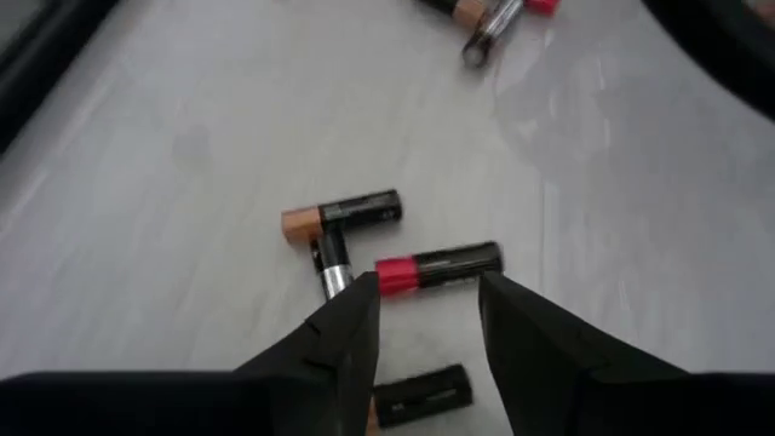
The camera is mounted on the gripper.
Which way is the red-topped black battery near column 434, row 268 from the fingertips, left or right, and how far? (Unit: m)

0.006 m to the right

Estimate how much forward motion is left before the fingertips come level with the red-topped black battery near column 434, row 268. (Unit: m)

roughly 0.036 m

